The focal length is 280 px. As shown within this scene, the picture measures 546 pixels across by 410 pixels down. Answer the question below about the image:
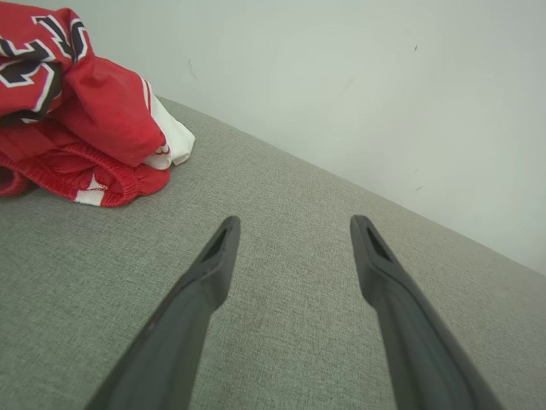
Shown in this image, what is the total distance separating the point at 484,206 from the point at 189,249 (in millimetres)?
652

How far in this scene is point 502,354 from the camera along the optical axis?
25.4 cm

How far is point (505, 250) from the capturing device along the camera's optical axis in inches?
24.93

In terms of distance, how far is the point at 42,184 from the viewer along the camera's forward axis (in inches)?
7.77

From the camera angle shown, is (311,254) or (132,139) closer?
(132,139)

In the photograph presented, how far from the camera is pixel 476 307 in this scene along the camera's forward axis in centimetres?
29.4

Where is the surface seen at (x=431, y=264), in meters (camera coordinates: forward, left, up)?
(0.325, -0.190, -0.072)

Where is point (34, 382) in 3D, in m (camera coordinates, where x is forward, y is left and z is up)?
(0.138, 0.117, -0.087)

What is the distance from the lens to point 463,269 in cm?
34.9

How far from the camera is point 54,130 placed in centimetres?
18.9

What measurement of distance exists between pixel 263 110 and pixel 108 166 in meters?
0.401

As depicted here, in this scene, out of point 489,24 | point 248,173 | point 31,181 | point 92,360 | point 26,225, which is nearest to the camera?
point 92,360

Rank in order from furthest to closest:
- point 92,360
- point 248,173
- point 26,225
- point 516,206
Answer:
1. point 516,206
2. point 248,173
3. point 26,225
4. point 92,360

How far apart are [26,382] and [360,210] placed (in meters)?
0.334

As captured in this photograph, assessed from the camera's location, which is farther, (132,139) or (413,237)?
(413,237)

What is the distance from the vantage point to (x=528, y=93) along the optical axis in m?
0.472

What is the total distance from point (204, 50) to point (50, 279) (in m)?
0.488

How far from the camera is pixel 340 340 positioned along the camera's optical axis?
20.6 cm

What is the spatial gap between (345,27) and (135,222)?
0.474 metres

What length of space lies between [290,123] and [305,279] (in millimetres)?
403

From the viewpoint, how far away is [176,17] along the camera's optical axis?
50.4cm

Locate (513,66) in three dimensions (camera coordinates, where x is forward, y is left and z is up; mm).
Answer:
(456, -434, 251)

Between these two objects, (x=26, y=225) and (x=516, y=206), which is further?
(x=516, y=206)
